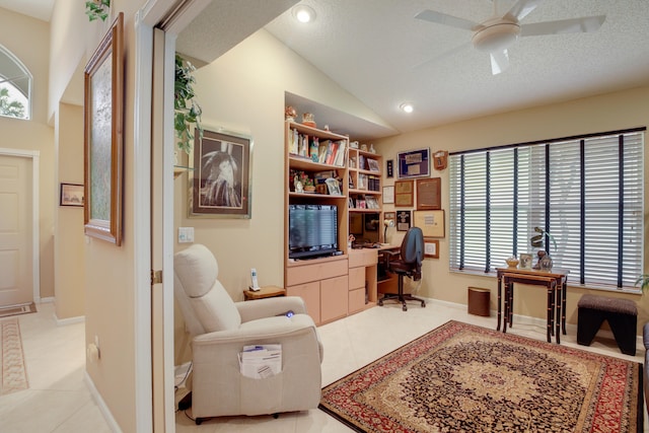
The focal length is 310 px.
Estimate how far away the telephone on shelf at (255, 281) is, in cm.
284.0
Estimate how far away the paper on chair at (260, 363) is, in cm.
181.2
